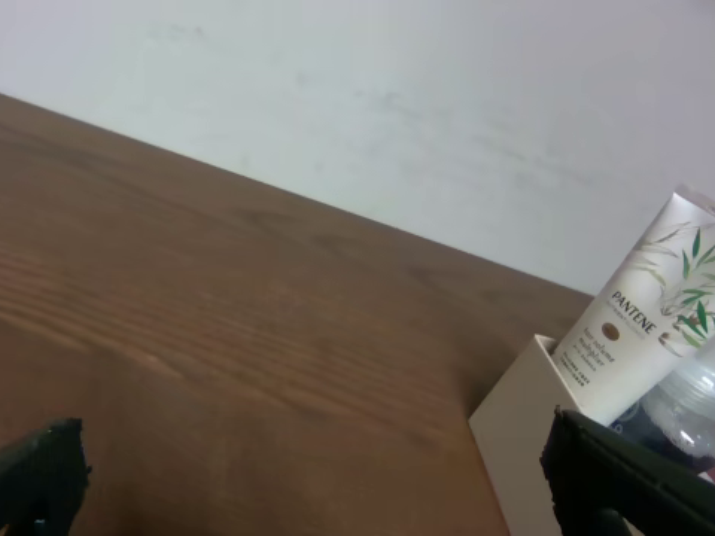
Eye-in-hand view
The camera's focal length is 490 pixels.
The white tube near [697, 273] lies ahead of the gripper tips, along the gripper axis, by 15.2 cm.
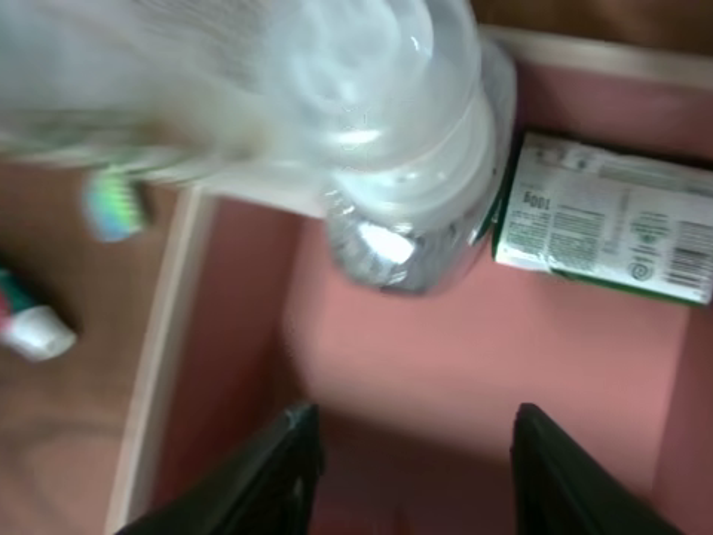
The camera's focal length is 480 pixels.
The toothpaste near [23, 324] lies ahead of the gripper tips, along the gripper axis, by 14.4 cm.
